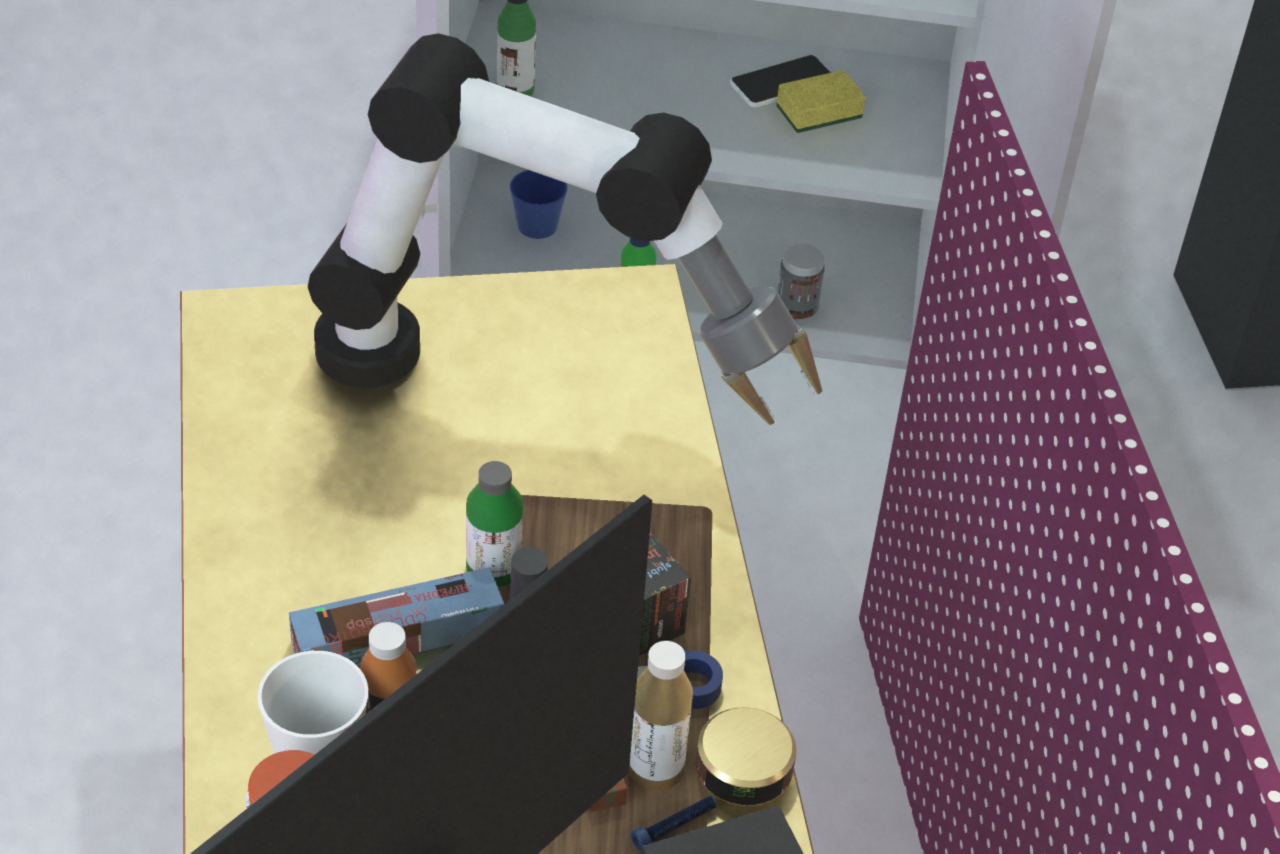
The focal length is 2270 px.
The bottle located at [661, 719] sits 6.2 ft from the camera.
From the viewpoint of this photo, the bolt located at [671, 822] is 6.3 ft away.
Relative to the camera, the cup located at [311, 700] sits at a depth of 6.3 ft.
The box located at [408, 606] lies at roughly 6.7 ft from the camera.
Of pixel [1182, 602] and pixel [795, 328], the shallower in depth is pixel [1182, 602].
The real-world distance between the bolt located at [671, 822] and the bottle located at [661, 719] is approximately 0.3 ft.
